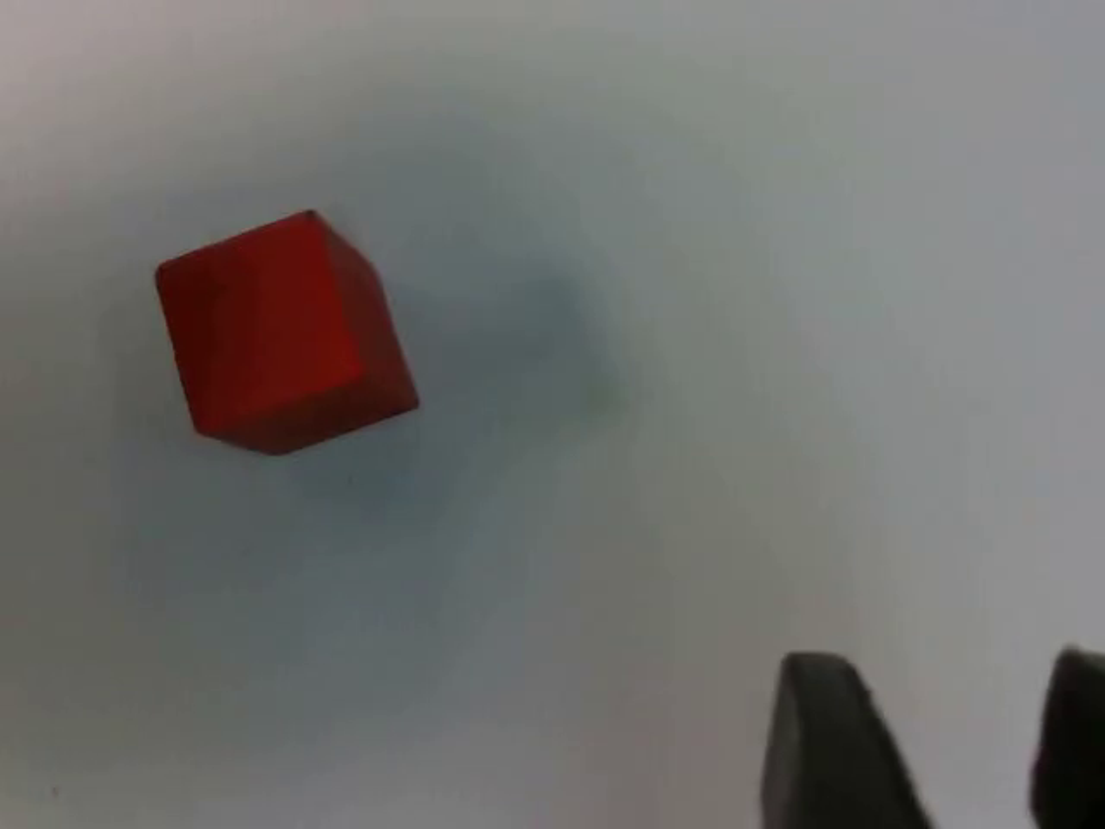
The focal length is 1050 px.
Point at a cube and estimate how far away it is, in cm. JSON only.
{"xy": [285, 332], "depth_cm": 28.3}
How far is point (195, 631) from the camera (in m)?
0.327
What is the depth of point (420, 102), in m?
0.351
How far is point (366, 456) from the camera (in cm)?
32.8
